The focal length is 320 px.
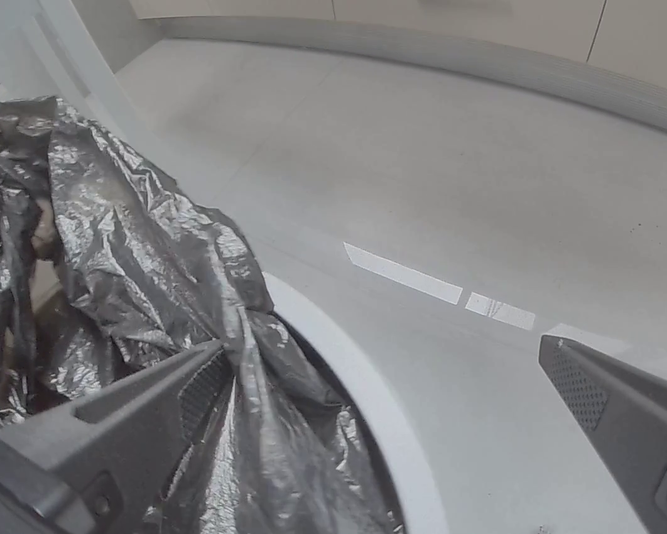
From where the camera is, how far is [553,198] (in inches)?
14.84

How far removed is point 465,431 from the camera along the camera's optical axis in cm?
30.0

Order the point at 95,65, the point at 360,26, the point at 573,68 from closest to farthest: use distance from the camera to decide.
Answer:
the point at 95,65
the point at 573,68
the point at 360,26

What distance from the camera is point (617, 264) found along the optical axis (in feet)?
1.044

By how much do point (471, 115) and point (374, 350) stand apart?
1.325 ft

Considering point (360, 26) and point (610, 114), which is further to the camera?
point (360, 26)

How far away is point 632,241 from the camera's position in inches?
12.71

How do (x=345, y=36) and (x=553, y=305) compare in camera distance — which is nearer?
(x=553, y=305)

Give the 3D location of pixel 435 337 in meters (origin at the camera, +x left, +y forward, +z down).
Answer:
(-0.107, 0.346, 0.078)

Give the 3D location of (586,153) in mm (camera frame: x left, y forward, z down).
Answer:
(-393, 390, -156)

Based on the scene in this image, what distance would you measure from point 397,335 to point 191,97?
683mm

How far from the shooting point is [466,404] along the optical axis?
0.310 meters

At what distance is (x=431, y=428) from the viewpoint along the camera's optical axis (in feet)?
1.014

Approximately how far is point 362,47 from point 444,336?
1.959 ft

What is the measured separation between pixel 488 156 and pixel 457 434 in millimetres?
368

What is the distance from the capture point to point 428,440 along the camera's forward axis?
30.6 cm

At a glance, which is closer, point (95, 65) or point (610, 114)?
point (95, 65)

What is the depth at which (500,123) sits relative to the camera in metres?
0.450

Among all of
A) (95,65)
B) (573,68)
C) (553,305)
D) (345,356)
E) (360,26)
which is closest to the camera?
(345,356)

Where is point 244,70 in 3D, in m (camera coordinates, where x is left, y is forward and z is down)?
(0.228, 0.674, -0.453)

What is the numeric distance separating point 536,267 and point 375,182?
0.799ft

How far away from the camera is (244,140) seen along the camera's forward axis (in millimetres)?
552

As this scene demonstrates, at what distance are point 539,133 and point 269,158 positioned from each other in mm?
451
